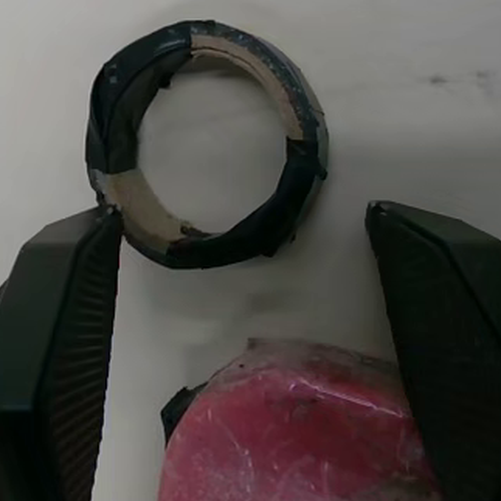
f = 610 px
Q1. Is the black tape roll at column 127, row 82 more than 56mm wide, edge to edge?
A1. no

